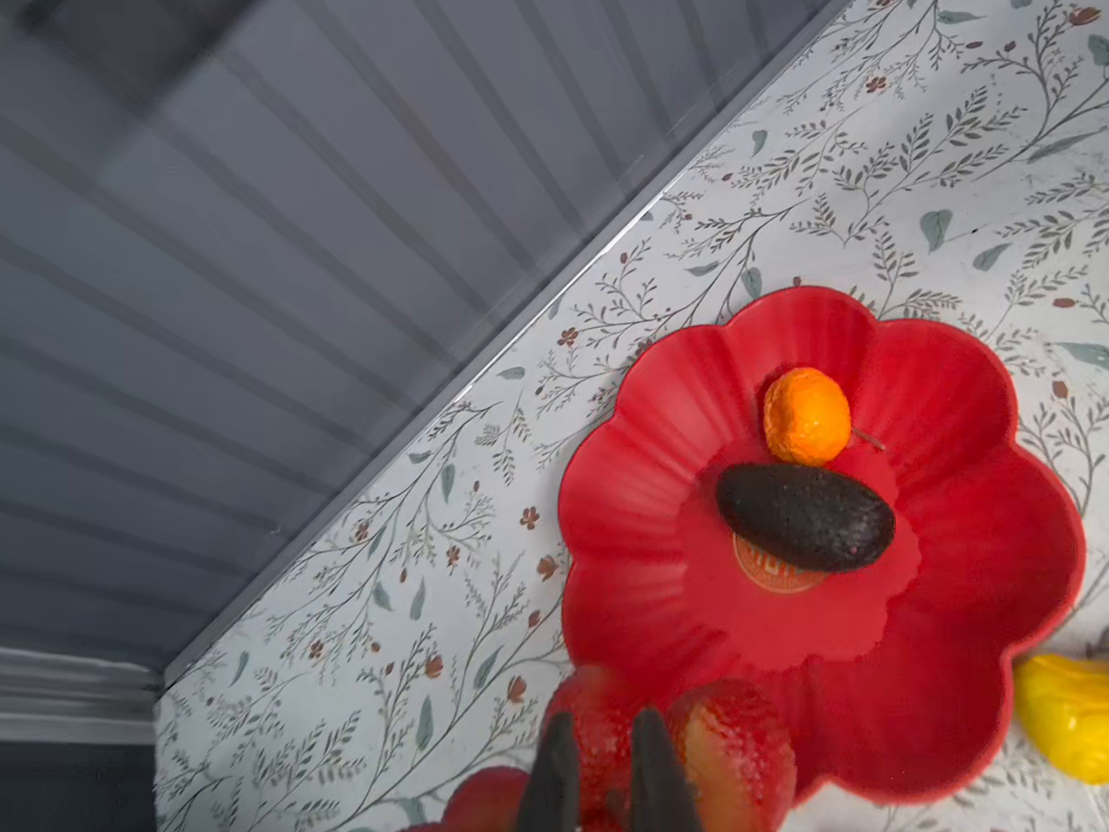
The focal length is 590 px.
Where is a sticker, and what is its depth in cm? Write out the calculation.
Position in the image: (766, 580)
Edge pixels: (735, 555), (810, 588)
Size in pixels = sqrt((810 - 735)^2 + (588 - 555)^2) = 82 px
Real size: about 4.4 cm
Depth = focal length * real size / size in pixels = 590 * 4.4 / 82 = 31.7 cm
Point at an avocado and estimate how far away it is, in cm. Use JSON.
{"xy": [808, 514], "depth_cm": 29.1}
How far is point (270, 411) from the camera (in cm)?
49.9
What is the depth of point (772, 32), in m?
0.54
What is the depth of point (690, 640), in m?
0.33
